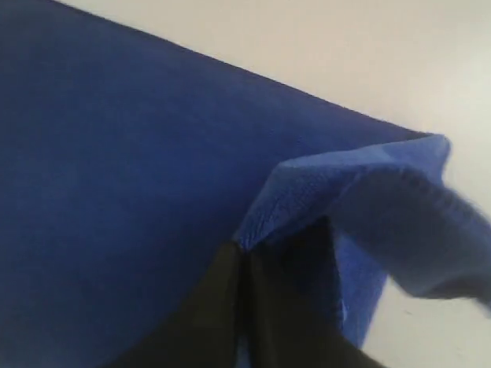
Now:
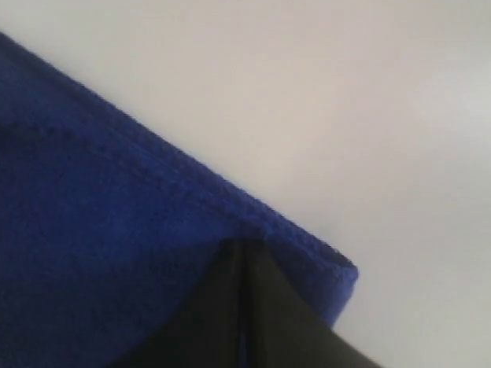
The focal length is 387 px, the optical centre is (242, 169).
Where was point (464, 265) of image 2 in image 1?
[339, 96]
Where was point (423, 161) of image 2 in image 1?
[313, 58]
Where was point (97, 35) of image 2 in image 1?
[189, 33]
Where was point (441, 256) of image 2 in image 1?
[328, 93]
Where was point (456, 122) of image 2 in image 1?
[322, 43]
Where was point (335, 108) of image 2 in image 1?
[275, 44]
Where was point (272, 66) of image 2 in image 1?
[250, 33]
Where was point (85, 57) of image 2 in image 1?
[186, 40]
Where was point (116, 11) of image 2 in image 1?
[195, 24]
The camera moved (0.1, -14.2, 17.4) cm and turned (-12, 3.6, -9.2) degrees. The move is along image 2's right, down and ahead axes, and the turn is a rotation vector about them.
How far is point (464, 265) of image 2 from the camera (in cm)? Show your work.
Match in image 1: (339, 96)
Lens distortion: small
Corrected for the turn = (339, 96) rotated by (12, -3.6, 9.2) degrees = (336, 25)
Parallax in y = 25 - 265 = -240 px
Pixels from centre = 25 - 169 = -144 px
Depth = (focal length * move down - pixels from centre * move ahead) / parallax = (387 * (-14.2) - (-144) * 17.4) / (-240) = (-5495.4 - (-2505.6)) / (-240) = -2989.8 / (-240) = 12.5 cm
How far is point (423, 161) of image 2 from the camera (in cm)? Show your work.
Match in image 1: (313, 58)
Lens distortion: small
Corrected for the turn = (313, 58) rotated by (12, -3.6, 9.2) degrees = (318, -22)
Parallax in y = -22 - 161 = -183 px
Pixels from centre = -22 - 169 = -191 px
Depth = (focal length * move down - pixels from centre * move ahead) / parallax = (387 * (-14.2) - (-191) * 17.4) / (-183) = (-5495.4 - (-3323.4)) / (-183) = -2172 / (-183) = 11.9 cm
